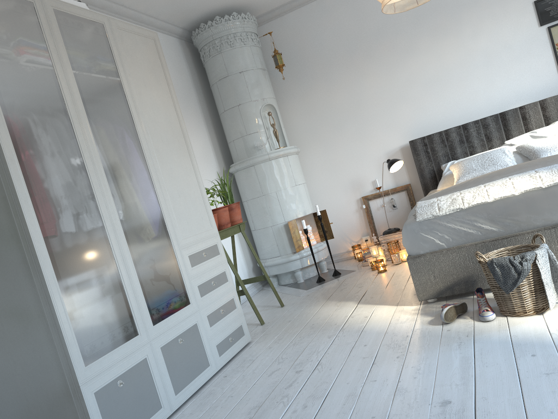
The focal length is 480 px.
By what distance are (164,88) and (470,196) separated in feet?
6.64

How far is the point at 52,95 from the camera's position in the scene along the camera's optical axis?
375 centimetres

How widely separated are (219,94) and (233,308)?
2.52 metres

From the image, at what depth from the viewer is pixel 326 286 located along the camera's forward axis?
4335 millimetres

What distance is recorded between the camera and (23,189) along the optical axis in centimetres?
198

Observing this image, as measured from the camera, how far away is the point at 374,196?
16.9 ft

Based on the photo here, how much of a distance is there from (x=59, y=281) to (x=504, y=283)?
9.56 ft

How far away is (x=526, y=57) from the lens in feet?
14.6

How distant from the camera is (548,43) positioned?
4387 mm

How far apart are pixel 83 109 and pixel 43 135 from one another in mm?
1308

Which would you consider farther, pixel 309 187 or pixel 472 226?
pixel 309 187

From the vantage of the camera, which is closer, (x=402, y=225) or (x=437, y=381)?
(x=437, y=381)

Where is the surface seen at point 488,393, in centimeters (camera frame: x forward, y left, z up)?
(177, -77, -64)

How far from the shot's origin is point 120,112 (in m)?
3.95

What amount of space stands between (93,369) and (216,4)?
3.71 meters

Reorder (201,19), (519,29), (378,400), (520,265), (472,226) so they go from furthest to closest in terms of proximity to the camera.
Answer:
(201,19), (519,29), (472,226), (520,265), (378,400)

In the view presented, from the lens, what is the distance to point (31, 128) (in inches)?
137

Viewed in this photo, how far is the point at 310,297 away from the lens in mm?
4121

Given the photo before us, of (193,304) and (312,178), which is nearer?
(193,304)

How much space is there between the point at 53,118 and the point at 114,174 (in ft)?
2.04

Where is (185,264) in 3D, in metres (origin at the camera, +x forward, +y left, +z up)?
(2.85, 0.55, -0.27)

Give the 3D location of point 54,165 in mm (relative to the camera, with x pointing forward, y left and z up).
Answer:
(3415, 1589, 377)

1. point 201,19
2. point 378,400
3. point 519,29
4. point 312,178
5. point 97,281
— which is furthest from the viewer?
point 312,178
